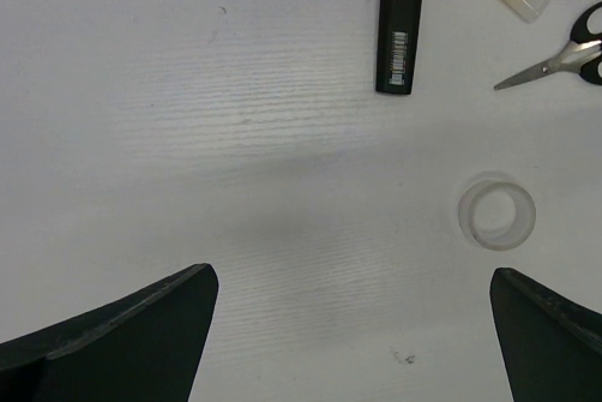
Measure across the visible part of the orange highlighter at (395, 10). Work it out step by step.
Actual size ≈ 2.5 cm
Edges: (380, 9), (419, 12)
Size in the image = √((419 − 380)² + (12 − 9)²) = 39 px
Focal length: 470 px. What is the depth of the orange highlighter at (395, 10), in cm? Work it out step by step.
Distance = focal length × actual size / size in the image = 470 × 2.5 / 39 = 30.1 cm
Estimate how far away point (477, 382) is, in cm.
36.3
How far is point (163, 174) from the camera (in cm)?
29.6
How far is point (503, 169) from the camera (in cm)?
33.9
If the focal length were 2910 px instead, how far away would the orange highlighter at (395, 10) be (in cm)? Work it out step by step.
Distance = focal length × actual size / size in the image = 2910 × 2.5 / 39 = 186.5 cm
